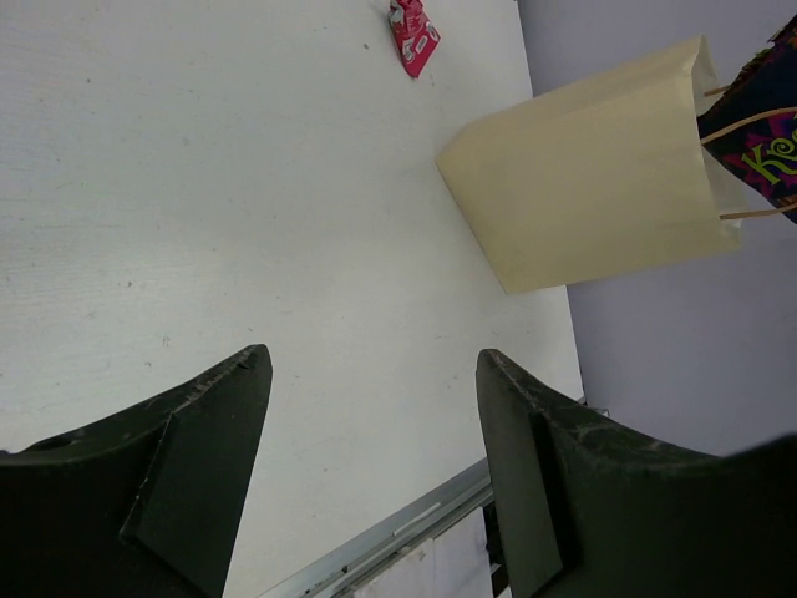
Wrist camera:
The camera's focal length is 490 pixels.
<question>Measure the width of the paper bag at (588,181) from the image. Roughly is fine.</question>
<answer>26 cm.</answer>
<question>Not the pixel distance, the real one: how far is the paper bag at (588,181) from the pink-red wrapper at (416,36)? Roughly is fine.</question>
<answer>27 cm.</answer>
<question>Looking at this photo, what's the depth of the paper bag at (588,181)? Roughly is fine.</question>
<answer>48 cm.</answer>
